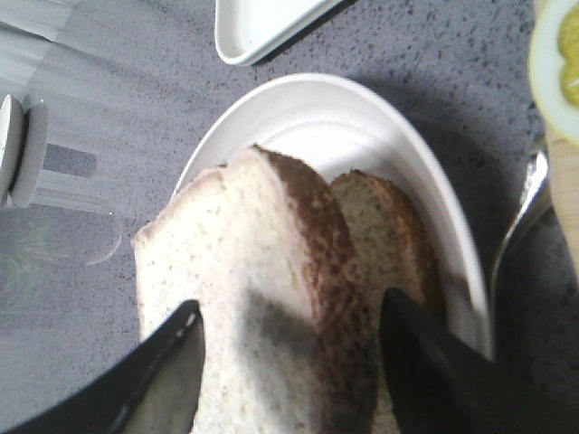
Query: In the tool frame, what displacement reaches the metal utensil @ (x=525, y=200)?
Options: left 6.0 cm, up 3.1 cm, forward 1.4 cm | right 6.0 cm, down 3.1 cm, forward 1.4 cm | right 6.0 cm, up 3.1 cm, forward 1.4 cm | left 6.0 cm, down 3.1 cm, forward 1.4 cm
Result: right 6.0 cm, up 3.1 cm, forward 1.4 cm
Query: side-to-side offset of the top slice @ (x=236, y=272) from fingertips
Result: Left 1.8 cm
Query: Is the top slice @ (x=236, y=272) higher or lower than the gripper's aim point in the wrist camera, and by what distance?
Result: Up 0.7 cm
